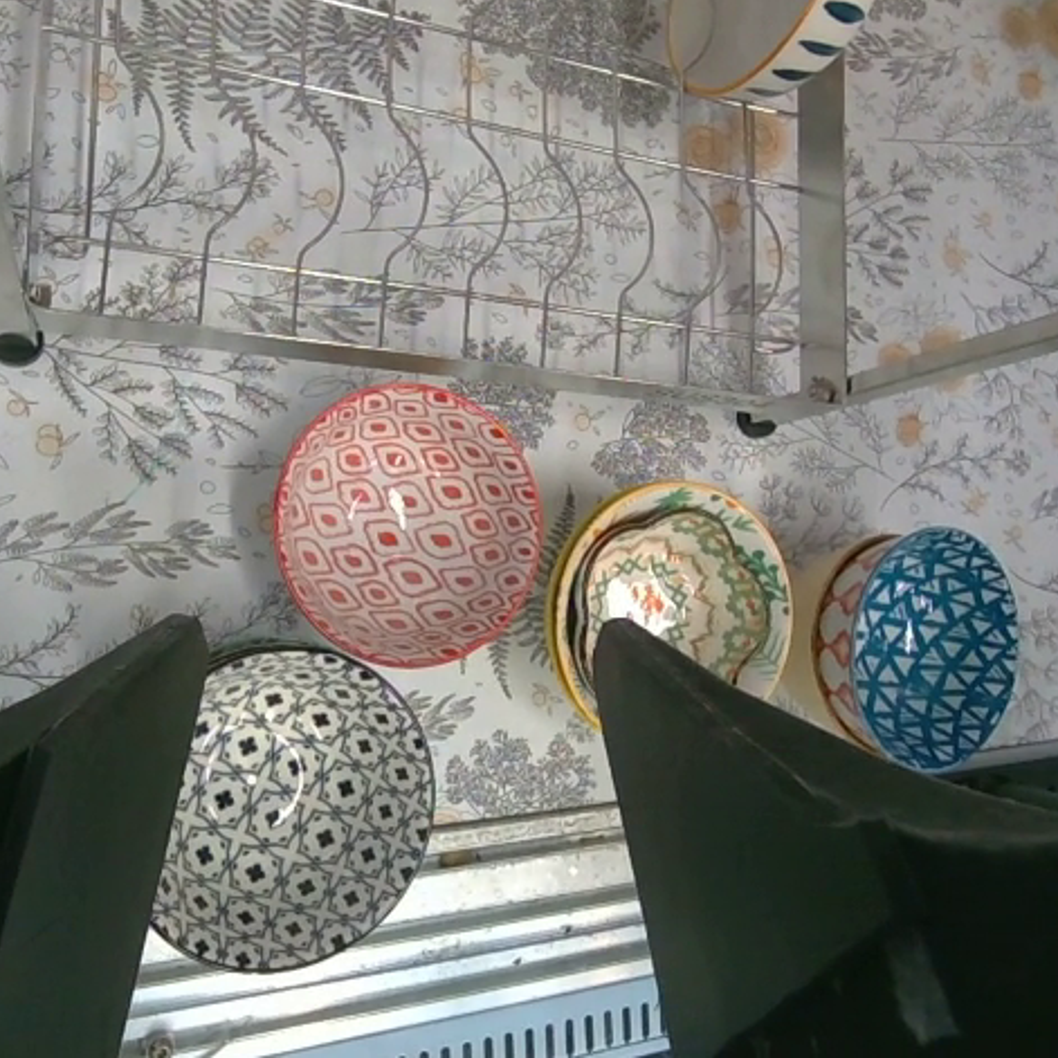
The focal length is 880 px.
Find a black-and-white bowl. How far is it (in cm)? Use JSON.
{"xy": [290, 809], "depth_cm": 35.6}
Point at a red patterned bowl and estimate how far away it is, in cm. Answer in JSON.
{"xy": [407, 522], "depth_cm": 40.9}
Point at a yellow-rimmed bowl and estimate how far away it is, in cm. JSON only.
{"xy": [758, 537], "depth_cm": 40.4}
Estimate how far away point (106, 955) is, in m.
0.106
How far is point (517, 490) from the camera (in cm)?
38.2
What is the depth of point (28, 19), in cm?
37.7
